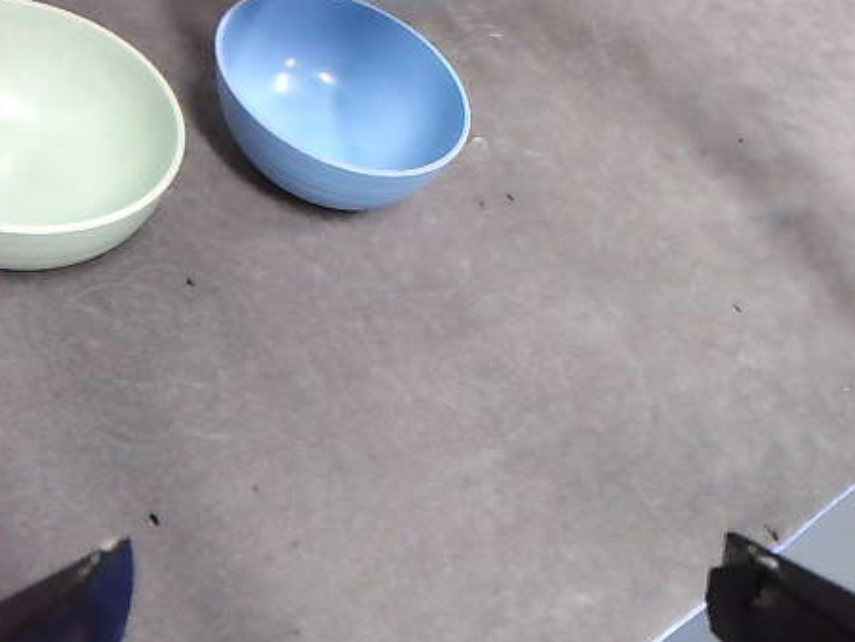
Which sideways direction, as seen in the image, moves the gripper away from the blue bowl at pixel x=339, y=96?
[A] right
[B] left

A

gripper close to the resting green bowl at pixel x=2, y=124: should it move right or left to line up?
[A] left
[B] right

A

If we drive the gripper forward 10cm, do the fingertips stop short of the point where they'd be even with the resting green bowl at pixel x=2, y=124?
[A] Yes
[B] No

A

